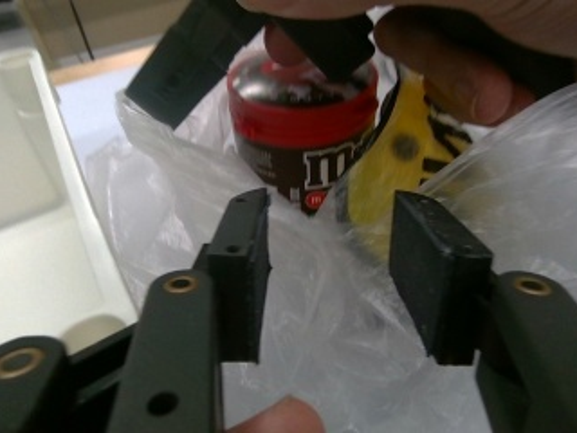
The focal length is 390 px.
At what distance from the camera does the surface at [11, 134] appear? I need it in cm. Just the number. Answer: 20.0
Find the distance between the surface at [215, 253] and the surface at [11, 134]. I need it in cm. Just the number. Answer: 18.7
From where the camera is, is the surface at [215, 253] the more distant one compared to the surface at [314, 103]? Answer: no
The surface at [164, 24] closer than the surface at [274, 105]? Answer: no
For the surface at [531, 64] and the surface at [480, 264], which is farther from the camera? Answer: surface at [531, 64]
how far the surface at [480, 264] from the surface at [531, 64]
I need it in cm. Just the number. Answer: 6.9
